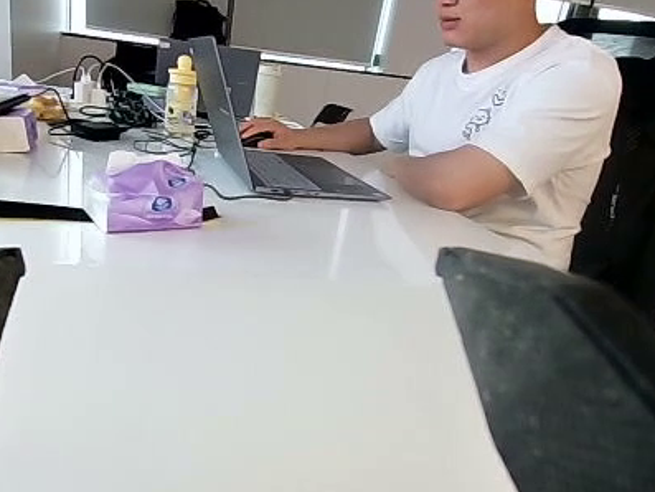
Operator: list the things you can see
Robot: A person, a laptop, a mouse, a purple tissue pack, a yellow-topped bottle, cables, a white table and a black chair.
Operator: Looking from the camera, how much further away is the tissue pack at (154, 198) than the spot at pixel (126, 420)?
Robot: 264mm
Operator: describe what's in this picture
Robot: A person in a white t-shirt sits at a glossy white table using a laptop and mouse, with a purple tissue pack, a bottle and tangled cables on the table, and dark gripper jaws at the edges of the view.
